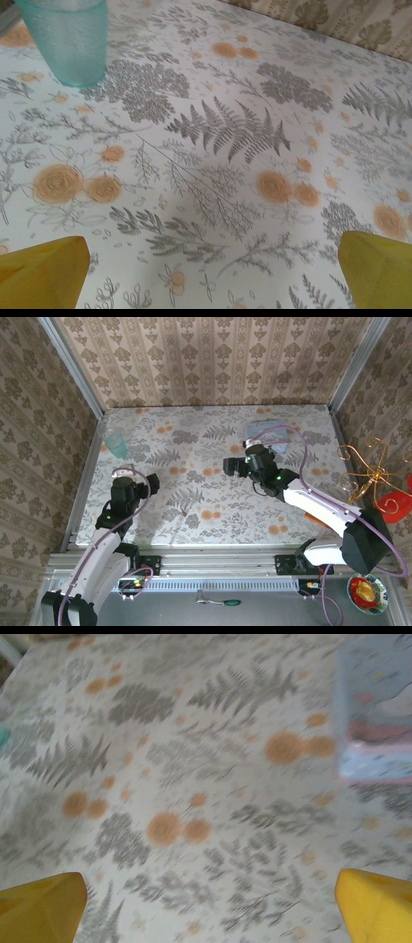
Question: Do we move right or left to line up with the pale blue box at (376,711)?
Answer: I'd say right.

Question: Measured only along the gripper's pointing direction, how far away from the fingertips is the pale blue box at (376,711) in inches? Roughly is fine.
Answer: The pale blue box at (376,711) is 6 inches ahead.

